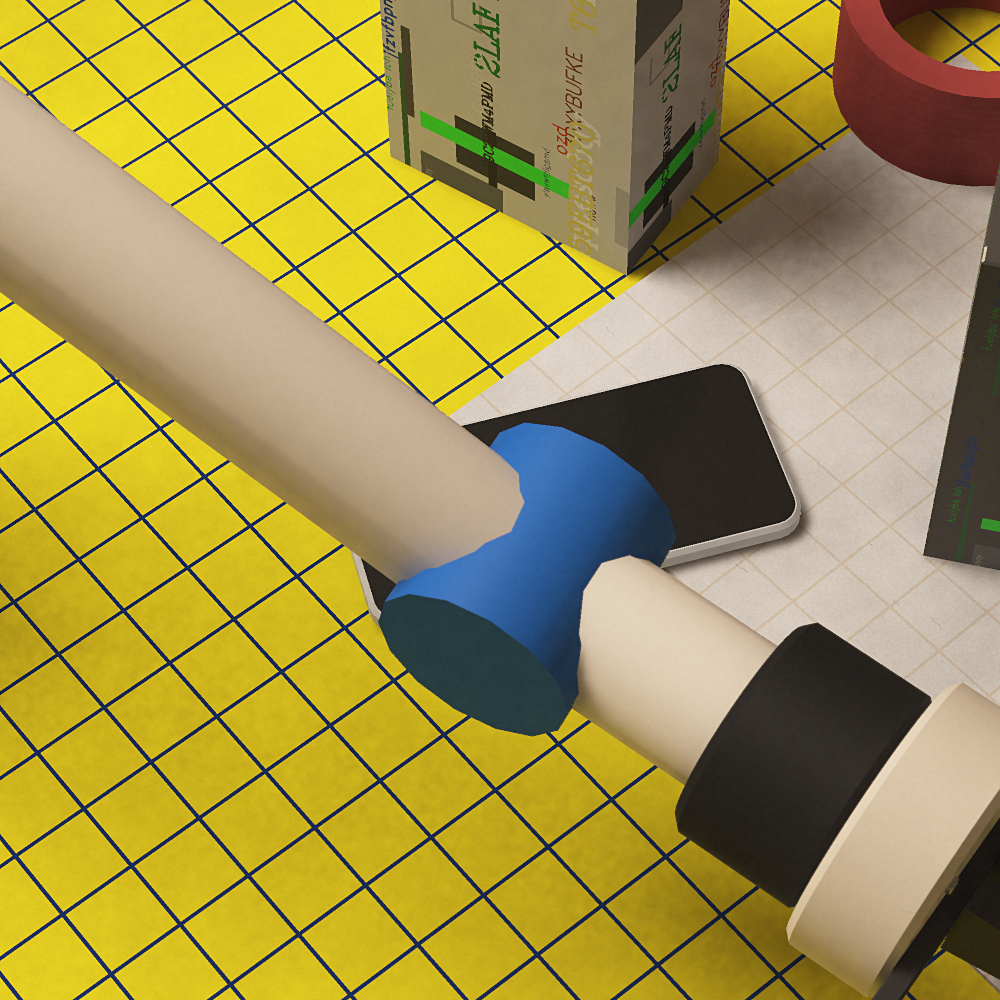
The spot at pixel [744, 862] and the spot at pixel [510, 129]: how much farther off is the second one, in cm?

about 25.6 centimeters

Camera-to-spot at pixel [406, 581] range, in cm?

about 77.3 centimeters

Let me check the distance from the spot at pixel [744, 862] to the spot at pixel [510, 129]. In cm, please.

about 34.6 centimeters

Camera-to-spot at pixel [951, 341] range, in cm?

about 101.6 centimeters

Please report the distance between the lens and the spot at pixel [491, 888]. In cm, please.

about 90.4 centimeters

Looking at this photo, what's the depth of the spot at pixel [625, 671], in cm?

about 76.3 centimeters

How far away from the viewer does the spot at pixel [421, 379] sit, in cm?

about 101.3 centimeters

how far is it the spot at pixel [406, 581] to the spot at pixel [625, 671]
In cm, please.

about 6.3 centimeters

